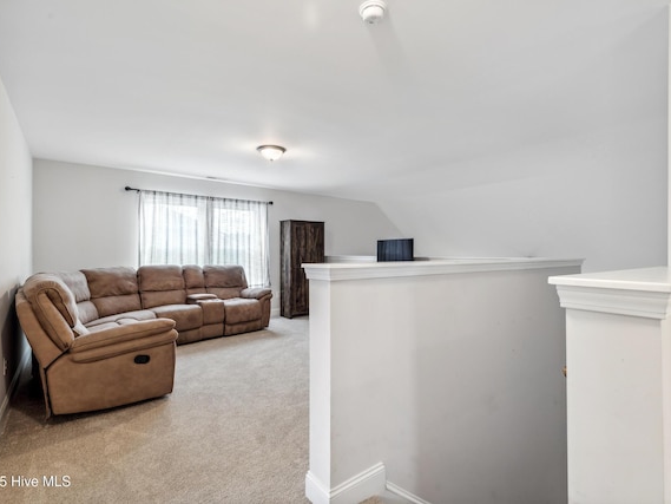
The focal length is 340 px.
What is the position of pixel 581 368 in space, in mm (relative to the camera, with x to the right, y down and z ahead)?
(671, 318, 925)

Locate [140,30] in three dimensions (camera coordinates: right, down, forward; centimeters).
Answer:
(-101, -116, 181)

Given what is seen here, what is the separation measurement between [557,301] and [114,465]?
346cm

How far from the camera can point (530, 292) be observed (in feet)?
9.07

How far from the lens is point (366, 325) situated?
173cm

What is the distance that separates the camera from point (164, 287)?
4.92 m

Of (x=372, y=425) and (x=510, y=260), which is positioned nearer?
(x=372, y=425)

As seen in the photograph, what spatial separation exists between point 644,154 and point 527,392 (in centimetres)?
266

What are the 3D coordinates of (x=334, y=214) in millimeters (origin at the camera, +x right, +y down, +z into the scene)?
(-21, -786, 7173)

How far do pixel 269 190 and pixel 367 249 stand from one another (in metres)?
2.62

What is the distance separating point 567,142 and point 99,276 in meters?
5.68

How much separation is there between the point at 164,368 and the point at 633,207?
16.6ft

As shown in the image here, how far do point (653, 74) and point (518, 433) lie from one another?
2725mm

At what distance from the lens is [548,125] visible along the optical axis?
123 inches

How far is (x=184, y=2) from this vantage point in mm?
1603

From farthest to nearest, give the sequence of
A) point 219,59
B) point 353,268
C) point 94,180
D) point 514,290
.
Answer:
point 94,180, point 514,290, point 219,59, point 353,268

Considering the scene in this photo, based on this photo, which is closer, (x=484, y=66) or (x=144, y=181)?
(x=484, y=66)

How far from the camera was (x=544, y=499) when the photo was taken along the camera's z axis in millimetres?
2932

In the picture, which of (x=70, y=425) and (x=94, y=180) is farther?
(x=94, y=180)

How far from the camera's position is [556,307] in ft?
9.79

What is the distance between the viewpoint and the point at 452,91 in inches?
97.2

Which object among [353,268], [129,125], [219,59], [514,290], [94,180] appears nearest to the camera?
[353,268]

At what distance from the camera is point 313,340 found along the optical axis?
1.69 metres
